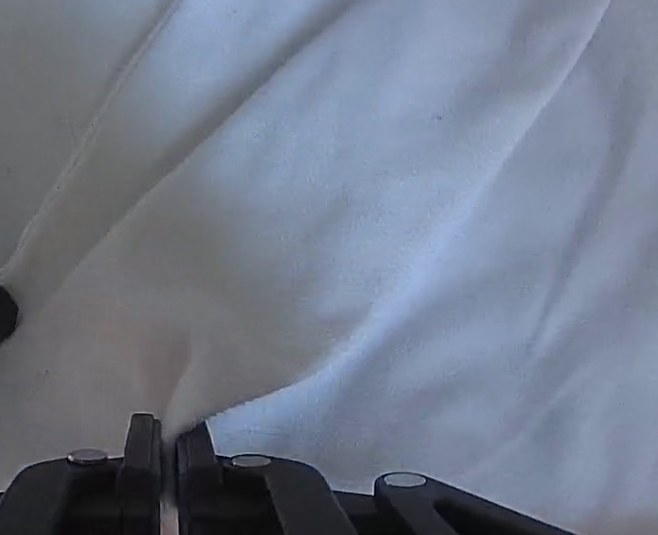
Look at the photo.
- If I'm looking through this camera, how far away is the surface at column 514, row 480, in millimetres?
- 174mm
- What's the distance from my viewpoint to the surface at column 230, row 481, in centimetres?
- 9.9cm
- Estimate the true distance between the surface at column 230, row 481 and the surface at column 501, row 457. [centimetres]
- 9.9cm
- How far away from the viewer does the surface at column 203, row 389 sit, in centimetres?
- 16.3cm
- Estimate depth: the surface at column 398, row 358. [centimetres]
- 18.3cm
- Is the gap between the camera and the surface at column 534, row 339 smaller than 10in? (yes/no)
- yes
